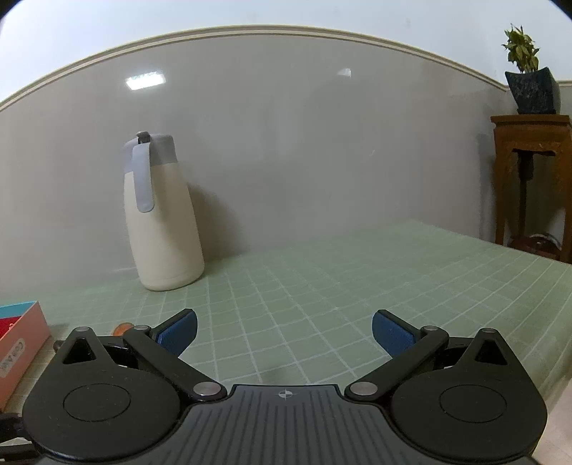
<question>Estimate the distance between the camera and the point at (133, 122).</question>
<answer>46.9 centimeters</answer>
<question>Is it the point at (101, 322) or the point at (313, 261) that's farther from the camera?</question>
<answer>the point at (313, 261)</answer>
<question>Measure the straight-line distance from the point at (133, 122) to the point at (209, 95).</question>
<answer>17.7 centimeters</answer>
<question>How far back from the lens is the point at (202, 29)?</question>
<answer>45.7 centimeters</answer>
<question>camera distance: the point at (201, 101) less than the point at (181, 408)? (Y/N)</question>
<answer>N</answer>
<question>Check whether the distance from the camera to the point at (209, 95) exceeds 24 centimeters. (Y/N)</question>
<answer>Y</answer>
